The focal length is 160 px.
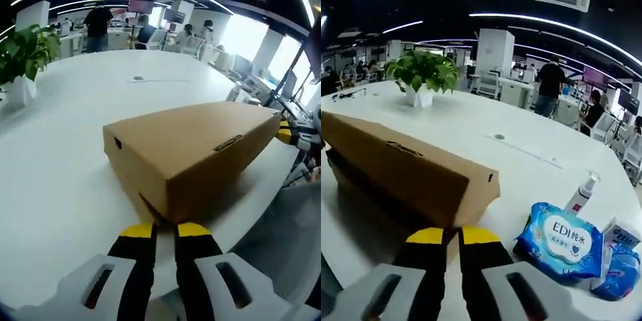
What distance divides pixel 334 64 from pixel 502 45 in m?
6.451

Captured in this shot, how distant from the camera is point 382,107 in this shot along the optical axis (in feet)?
2.236

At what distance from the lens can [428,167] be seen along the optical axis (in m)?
0.105

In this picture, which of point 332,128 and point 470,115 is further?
point 470,115

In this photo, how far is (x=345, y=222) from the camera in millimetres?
184

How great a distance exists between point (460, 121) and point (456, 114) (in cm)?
8.9

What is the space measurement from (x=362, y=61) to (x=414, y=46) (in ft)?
7.767

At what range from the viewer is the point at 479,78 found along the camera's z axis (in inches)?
126.61

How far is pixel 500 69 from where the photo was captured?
4.645 metres

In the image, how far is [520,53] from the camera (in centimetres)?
538.3

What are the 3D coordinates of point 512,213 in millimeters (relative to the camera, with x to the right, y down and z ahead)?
(63, 103, 301)

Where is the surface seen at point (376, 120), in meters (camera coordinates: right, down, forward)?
(-0.422, -0.164, 0.534)

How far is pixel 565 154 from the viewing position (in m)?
0.576

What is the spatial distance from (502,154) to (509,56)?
5.600 m

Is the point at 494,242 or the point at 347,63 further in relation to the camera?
the point at 347,63

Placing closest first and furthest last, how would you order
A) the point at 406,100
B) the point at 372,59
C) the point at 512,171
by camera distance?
the point at 512,171 → the point at 406,100 → the point at 372,59

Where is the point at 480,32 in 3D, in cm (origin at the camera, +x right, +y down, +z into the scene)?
(19.2, -437.7, 423.2)

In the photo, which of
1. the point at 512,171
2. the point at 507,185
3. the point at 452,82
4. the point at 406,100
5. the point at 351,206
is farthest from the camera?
the point at 406,100

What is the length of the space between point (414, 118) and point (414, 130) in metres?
0.123

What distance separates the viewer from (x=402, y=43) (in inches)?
192.14

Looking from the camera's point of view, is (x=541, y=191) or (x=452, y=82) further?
(x=452, y=82)

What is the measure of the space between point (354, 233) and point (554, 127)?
98.0 centimetres

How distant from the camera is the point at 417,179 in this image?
107mm
